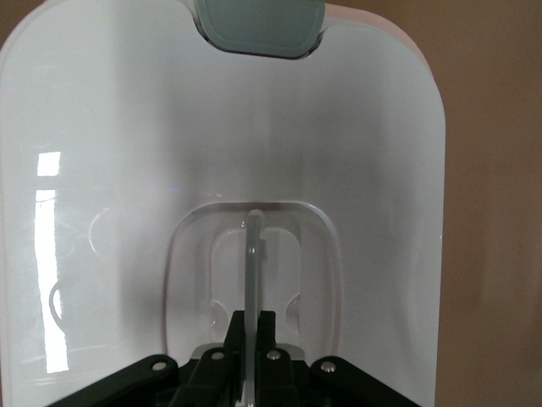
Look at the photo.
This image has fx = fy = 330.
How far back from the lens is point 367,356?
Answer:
8.0 inches
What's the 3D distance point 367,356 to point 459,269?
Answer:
10.1 inches
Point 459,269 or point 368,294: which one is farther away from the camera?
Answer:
point 459,269
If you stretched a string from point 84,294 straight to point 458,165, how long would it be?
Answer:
15.7 inches
